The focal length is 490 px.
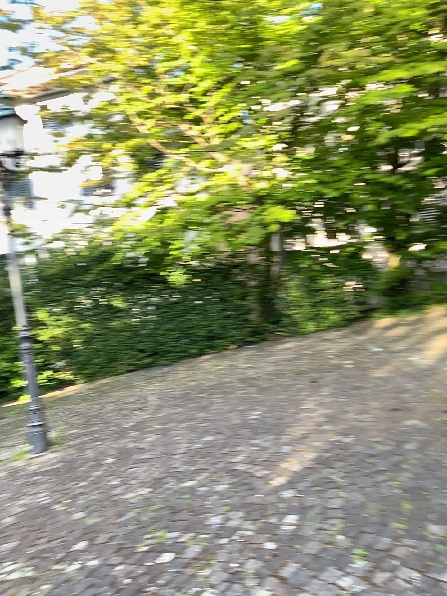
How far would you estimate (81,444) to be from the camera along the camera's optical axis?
16.4 ft

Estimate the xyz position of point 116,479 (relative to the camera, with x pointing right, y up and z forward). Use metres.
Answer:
(-0.80, -1.41, 3.72)

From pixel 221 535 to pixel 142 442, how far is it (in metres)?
2.14

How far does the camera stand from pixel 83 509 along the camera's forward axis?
10.7ft

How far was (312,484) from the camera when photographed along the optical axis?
293 centimetres

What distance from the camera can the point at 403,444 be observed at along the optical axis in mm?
3264

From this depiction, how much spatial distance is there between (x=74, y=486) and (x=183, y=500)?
111cm

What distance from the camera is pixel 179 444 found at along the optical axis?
14.1 ft

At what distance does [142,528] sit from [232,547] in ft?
2.12

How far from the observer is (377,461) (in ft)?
10.1

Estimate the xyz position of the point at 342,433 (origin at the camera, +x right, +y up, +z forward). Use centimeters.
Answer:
(90, -107, 373)

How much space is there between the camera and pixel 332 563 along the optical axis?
2141 mm

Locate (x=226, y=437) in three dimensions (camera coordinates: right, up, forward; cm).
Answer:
(3, -126, 425)

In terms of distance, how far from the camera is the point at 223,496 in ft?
10.0

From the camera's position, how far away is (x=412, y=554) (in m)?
2.11
